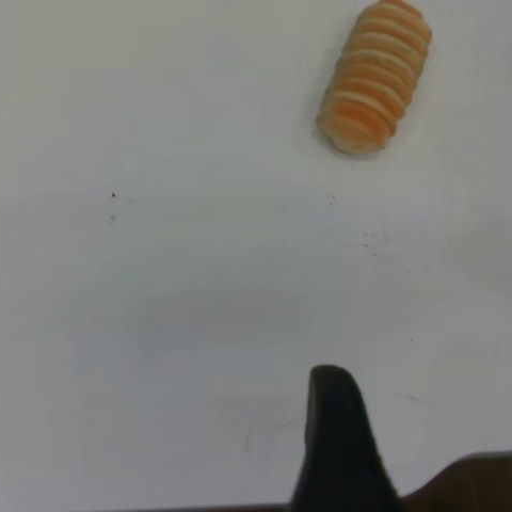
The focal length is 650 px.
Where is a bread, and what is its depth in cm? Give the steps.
Pixel: (368, 96)
Edges: (338, 62), (412, 91)
Size in the image = √((412 - 338)² + (91 - 62)²) = 79 px
True size ≈ 6.1 cm
Depth = focal length × true size / size in the image = 650 × 6.1 / 79 = 50.2 cm
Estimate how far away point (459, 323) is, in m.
0.448
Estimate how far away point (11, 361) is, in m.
0.442
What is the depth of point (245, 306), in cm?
45.6
